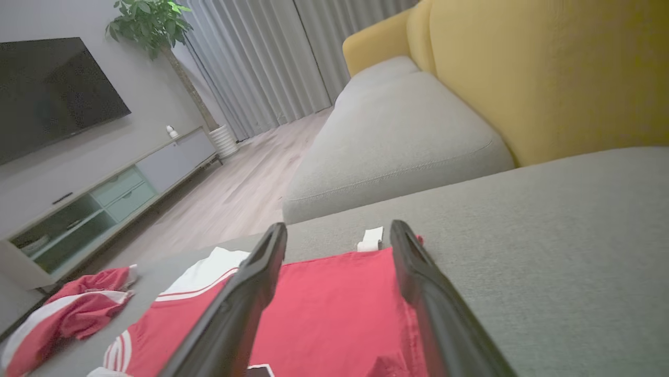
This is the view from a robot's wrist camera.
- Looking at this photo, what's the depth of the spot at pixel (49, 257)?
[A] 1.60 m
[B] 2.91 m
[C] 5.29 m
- A
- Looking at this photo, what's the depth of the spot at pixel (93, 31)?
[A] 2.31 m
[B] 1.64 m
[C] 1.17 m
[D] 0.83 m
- A
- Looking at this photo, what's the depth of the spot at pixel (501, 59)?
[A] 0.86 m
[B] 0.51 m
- B
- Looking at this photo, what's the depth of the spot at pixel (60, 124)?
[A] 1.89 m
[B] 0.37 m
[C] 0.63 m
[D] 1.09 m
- A
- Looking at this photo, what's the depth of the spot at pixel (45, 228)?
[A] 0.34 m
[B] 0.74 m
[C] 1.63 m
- C
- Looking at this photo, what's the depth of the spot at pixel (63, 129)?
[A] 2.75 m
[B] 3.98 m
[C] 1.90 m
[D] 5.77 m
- C
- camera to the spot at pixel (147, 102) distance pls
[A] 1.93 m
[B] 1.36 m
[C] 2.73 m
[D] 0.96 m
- C
